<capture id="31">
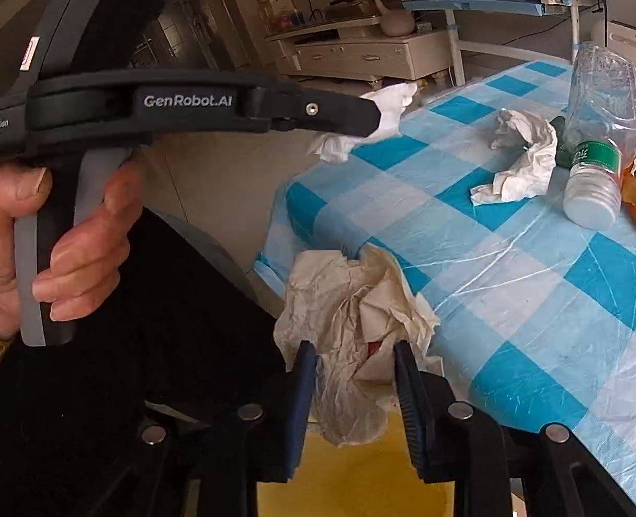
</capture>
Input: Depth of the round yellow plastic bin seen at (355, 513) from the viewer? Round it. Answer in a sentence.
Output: Seen from the camera, the round yellow plastic bin seen at (355, 513) lies at a depth of 39cm.
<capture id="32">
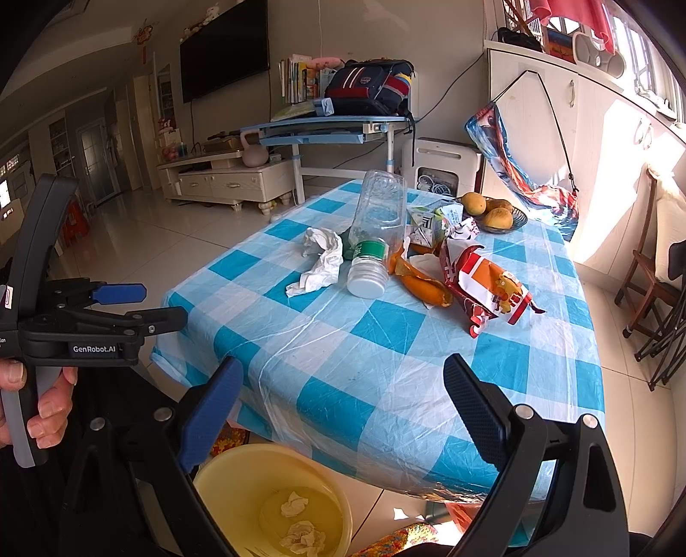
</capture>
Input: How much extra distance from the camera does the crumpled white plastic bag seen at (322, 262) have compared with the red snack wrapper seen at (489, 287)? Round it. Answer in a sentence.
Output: The crumpled white plastic bag seen at (322, 262) sits deeper in the scene than the red snack wrapper seen at (489, 287), by 5cm.
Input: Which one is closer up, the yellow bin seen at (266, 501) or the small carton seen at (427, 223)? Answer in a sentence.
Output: Checking the yellow bin seen at (266, 501) against the small carton seen at (427, 223), the one with less depth is the small carton.
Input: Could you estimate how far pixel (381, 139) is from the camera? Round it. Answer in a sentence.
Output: The estimated depth of pixel (381, 139) from the camera is 128cm.
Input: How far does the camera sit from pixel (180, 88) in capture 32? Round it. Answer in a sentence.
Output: The estimated depth of pixel (180, 88) in capture 32 from the camera is 175cm.
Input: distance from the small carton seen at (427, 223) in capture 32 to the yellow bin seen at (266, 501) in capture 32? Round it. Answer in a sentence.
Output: The distance separating the small carton seen at (427, 223) in capture 32 and the yellow bin seen at (266, 501) in capture 32 is roughly 58cm.
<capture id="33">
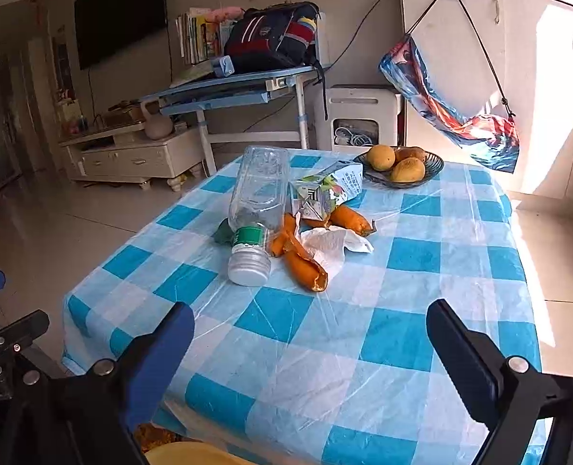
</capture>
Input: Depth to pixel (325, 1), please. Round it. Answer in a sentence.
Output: From the look of it, pixel (325, 1) is 107cm from the camera.
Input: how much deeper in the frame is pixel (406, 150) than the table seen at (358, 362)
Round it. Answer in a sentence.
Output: Pixel (406, 150) sits deeper in the scene than the table seen at (358, 362), by 26cm.
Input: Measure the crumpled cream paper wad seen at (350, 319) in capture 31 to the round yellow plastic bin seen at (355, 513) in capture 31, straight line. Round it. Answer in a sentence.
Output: Taking depth into account, the crumpled cream paper wad seen at (350, 319) in capture 31 and the round yellow plastic bin seen at (355, 513) in capture 31 are 47cm apart.
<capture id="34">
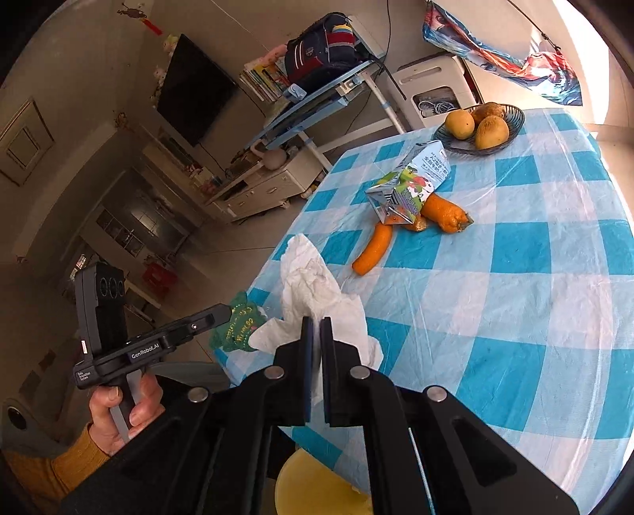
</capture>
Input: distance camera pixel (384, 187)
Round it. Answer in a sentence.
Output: The camera sees pixel (384, 187) at a depth of 22cm.
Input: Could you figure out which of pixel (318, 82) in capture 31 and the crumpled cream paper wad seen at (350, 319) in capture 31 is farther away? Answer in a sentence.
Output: In terms of distance to the camera, between pixel (318, 82) in capture 31 and the crumpled cream paper wad seen at (350, 319) in capture 31 the larger belongs to pixel (318, 82) in capture 31.
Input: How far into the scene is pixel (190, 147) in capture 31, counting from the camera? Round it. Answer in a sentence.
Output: From the look of it, pixel (190, 147) in capture 31 is 210cm from the camera.
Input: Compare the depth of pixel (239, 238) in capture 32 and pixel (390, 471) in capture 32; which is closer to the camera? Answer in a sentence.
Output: Pixel (239, 238) in capture 32 and pixel (390, 471) in capture 32 differ in depth, and the closer of them is pixel (390, 471) in capture 32.
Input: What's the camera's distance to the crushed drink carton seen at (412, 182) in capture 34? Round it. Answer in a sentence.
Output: Looking through the camera, the crushed drink carton seen at (412, 182) in capture 34 is about 21cm away.
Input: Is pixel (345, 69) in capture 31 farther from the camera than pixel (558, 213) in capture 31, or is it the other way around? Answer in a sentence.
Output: As for pixel (345, 69) in capture 31 and pixel (558, 213) in capture 31, the farther away is pixel (345, 69) in capture 31.
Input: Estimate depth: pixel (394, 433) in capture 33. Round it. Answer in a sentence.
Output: The range from the camera to pixel (394, 433) in capture 33 is 14cm.
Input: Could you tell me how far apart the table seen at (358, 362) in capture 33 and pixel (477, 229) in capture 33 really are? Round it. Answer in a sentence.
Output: Taking depth into account, the table seen at (358, 362) in capture 33 and pixel (477, 229) in capture 33 are 23cm apart.
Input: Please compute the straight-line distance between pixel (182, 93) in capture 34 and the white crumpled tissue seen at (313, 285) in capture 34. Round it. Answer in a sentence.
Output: The distance of pixel (182, 93) in capture 34 from the white crumpled tissue seen at (313, 285) in capture 34 is about 244cm.
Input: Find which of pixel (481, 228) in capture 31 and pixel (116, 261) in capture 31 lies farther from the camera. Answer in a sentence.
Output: Between pixel (481, 228) in capture 31 and pixel (116, 261) in capture 31, the object deeper in the scene is pixel (481, 228) in capture 31.
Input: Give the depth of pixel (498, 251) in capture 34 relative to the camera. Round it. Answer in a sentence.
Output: Seen from the camera, pixel (498, 251) in capture 34 lies at a depth of 16cm.
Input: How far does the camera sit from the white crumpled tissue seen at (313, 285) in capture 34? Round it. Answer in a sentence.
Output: In camera coordinates, the white crumpled tissue seen at (313, 285) in capture 34 has a depth of 14cm.
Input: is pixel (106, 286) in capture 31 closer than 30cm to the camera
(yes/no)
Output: yes
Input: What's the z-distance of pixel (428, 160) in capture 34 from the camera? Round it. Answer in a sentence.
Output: Looking through the camera, pixel (428, 160) in capture 34 is about 24cm away.
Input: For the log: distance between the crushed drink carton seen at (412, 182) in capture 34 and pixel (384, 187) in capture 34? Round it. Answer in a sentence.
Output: distance from the crushed drink carton seen at (412, 182) in capture 34 to pixel (384, 187) in capture 34 is roughly 3cm
